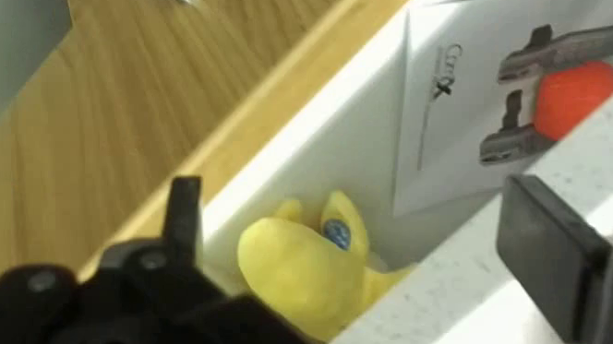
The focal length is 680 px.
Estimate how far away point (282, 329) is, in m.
0.094
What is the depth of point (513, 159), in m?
0.428
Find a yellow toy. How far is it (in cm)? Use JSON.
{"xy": [310, 277], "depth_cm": 38.3}
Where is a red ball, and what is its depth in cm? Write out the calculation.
Location: (576, 88)
Edge pixels: (534, 123), (605, 62)
Span in pixels = √((605 - 534)² + (123 - 62)²) = 94 px
Real span ≈ 5.3 cm
Depth = focal length · real span / span in pixels = 680 · 5.3 / 94 = 38.3 cm
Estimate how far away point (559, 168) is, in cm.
23.4
